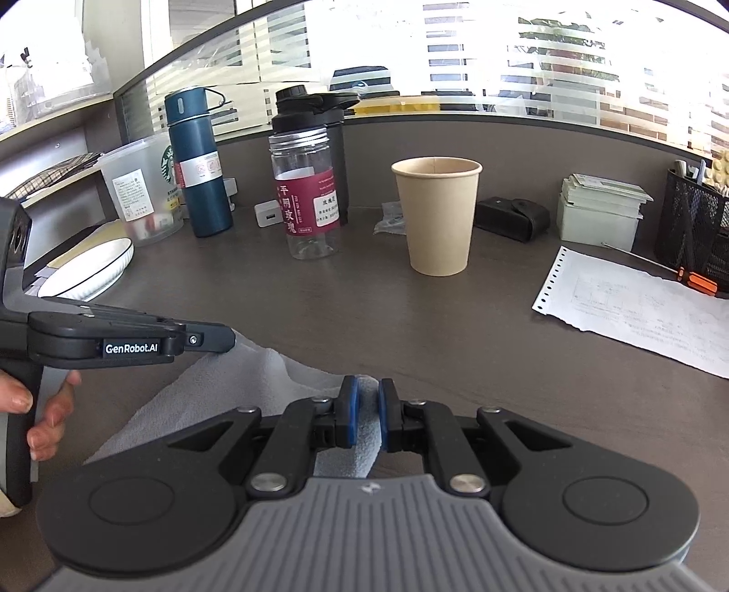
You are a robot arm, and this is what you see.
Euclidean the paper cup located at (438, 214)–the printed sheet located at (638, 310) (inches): 8
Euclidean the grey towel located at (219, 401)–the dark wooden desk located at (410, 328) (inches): 5
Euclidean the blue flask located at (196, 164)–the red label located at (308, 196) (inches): 9
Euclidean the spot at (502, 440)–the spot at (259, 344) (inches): 8
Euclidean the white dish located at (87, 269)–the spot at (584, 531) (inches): 24
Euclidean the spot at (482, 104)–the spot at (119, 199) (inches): 23
